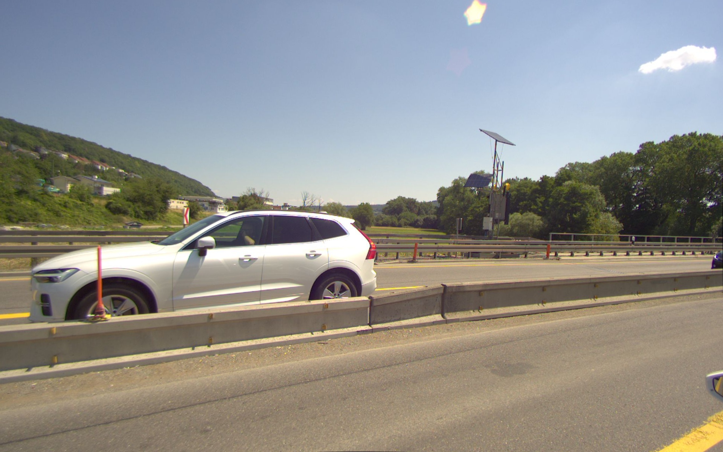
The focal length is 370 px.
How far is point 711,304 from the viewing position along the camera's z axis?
7558 millimetres

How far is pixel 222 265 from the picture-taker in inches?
192

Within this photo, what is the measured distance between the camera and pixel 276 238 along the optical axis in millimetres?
5533

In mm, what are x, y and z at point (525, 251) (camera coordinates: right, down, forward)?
(8929, 1208, 20491)

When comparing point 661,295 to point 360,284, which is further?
point 661,295

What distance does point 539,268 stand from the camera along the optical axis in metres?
13.2

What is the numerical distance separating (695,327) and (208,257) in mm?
7385

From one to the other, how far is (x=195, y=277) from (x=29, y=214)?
99647 millimetres

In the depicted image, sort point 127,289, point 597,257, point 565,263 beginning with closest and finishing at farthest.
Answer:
point 127,289, point 565,263, point 597,257

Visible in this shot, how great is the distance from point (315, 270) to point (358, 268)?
744 millimetres

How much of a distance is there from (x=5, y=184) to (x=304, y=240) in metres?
101

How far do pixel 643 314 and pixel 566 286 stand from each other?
1.30 meters

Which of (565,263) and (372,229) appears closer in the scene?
(372,229)

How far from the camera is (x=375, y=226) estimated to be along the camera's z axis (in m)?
6.42

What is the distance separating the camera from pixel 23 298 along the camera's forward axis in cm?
634

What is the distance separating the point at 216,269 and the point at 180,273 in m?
0.42

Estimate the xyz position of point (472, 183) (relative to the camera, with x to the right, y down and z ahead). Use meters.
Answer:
(5.27, -2.13, 18.04)

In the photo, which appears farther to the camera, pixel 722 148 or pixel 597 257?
pixel 722 148

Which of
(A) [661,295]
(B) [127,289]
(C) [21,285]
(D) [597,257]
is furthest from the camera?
(D) [597,257]

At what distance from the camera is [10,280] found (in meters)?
8.01

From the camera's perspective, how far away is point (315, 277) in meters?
5.53

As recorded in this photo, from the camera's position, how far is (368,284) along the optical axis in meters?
6.07

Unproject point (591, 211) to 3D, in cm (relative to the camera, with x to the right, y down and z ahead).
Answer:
(4689, -337, 7639)
